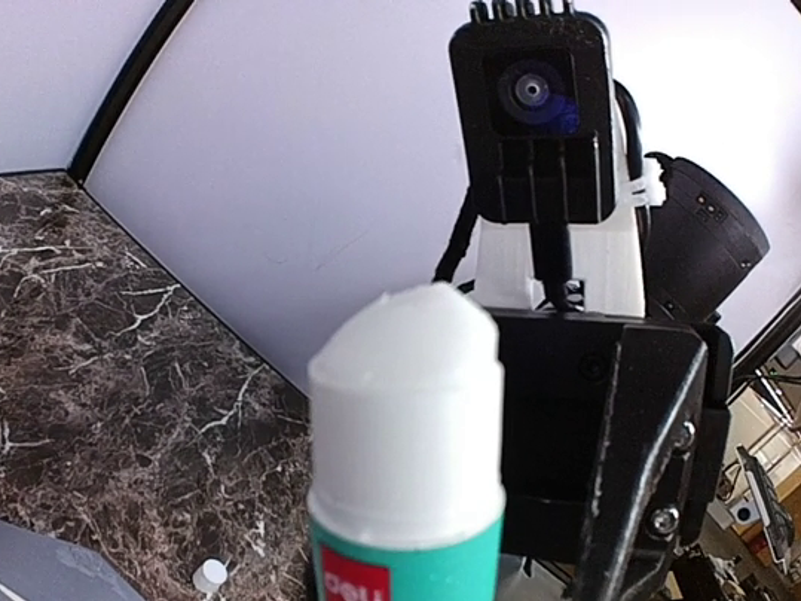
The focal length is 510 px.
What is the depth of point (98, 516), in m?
0.365
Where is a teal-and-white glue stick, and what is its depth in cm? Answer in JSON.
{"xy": [407, 383], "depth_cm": 4.9}
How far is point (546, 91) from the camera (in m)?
0.100
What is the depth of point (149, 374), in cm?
52.9
